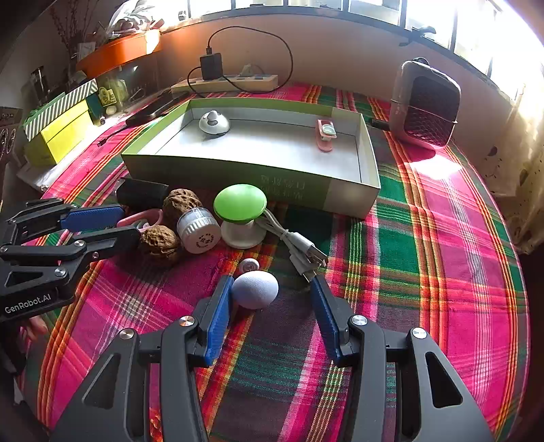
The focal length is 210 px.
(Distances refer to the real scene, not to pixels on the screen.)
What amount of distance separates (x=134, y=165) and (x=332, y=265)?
20.4cm

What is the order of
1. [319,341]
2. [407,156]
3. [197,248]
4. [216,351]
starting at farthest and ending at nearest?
[407,156], [197,248], [319,341], [216,351]

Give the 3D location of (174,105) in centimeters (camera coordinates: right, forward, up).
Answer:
(-19.8, 34.6, 25.4)

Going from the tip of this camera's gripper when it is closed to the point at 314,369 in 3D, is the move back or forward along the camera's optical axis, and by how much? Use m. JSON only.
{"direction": "back", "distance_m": 0.034}

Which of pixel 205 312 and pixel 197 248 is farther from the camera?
pixel 197 248

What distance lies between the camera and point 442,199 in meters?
0.180

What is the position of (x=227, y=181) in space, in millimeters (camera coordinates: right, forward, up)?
(-35, 165, 38)

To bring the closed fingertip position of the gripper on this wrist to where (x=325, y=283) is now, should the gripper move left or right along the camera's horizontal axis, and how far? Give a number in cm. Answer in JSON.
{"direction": "right", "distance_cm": 2.8}

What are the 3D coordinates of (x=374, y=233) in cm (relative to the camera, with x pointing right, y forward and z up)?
(8.2, 15.1, -0.4)

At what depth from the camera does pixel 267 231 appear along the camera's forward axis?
15.3cm

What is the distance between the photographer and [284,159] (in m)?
0.206

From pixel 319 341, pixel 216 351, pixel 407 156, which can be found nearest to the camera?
pixel 216 351

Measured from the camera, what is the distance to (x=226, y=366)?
0.318ft

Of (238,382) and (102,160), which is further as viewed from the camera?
(102,160)

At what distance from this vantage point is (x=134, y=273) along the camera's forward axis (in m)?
0.129

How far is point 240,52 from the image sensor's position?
1.307 ft

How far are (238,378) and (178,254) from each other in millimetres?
86

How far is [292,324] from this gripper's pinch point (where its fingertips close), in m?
0.029

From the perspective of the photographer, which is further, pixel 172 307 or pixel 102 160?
pixel 102 160

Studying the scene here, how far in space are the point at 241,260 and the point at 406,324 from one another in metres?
0.122

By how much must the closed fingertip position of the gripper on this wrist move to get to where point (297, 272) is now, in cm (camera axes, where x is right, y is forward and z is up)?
(1.6, 0.4, 0.8)

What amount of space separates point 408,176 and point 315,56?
39.6 cm

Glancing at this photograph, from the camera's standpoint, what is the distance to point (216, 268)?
134 millimetres

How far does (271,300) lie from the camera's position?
10.8 cm

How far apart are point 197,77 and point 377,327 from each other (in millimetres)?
675

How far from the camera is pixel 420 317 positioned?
108 mm

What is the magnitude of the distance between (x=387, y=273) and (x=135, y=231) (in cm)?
17.8
